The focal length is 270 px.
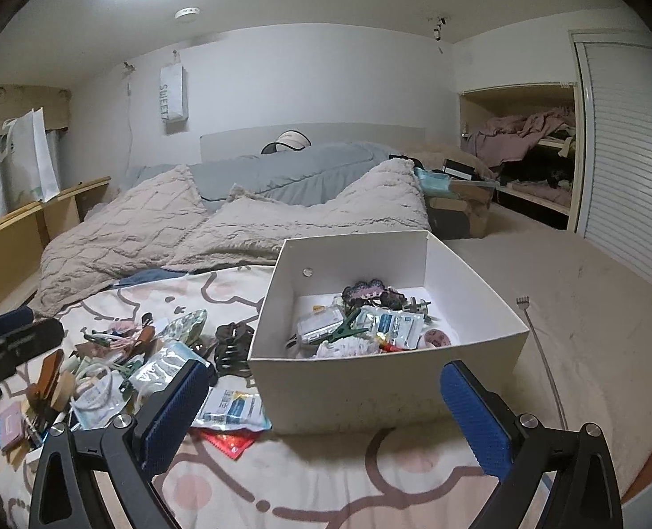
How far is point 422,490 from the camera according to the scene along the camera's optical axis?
0.173 metres

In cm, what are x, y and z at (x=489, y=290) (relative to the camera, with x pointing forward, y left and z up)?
(28.0, -19.1, -2.8)

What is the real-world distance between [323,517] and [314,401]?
11.3cm

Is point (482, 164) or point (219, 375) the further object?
point (482, 164)

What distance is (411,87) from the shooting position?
1.203 m

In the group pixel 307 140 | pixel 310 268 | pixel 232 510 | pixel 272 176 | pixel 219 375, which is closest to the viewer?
pixel 232 510

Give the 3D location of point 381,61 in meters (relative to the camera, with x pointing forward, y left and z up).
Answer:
(1.122, -0.285, 1.069)

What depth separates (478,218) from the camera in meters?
0.794

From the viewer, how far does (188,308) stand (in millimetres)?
490

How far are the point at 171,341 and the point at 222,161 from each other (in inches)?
33.81

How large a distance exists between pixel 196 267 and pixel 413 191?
56.0cm

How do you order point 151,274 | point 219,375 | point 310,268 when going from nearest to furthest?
point 219,375 → point 310,268 → point 151,274

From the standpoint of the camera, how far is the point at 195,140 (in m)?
1.138

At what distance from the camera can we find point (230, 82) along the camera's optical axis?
1054 millimetres

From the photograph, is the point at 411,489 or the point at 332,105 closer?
the point at 411,489

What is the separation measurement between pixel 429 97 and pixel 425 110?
8.8cm

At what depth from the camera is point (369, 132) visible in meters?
1.276

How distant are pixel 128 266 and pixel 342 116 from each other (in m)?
1.142

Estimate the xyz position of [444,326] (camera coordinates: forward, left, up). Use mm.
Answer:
(399, -189, -97)

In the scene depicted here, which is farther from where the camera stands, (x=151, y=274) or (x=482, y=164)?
(x=482, y=164)

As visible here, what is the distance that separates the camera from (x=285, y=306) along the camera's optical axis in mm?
411

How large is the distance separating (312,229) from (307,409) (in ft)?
1.469

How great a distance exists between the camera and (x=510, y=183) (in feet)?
3.618
